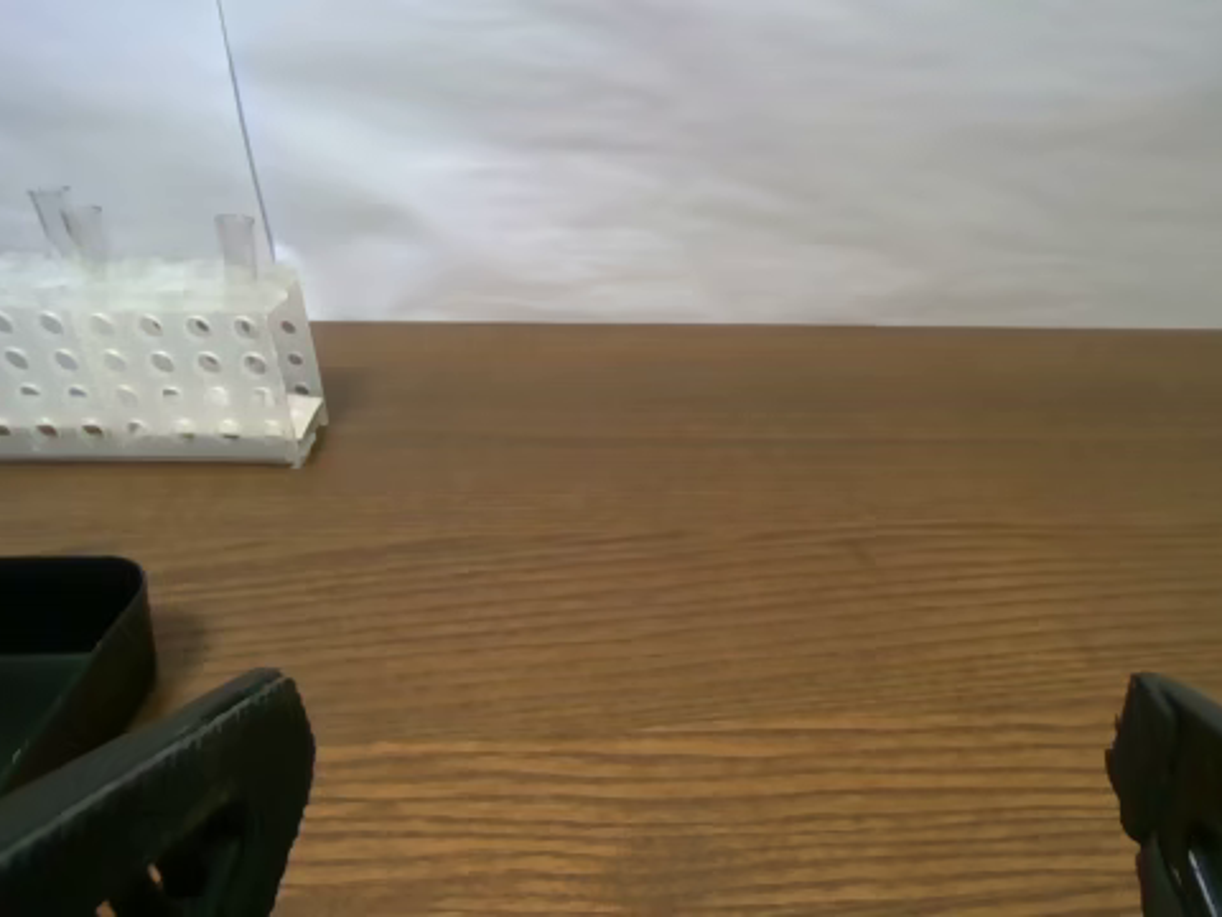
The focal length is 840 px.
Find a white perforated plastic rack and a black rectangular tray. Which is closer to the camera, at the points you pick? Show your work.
White perforated plastic rack: at (143, 357), depth: about 41.0 cm
Black rectangular tray: at (26, 627), depth: about 32.0 cm
Compare the depths: 32.0 < 41.0
Answer: black rectangular tray
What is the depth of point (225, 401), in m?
0.427
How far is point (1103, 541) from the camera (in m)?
0.430
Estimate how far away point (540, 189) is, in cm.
57.5
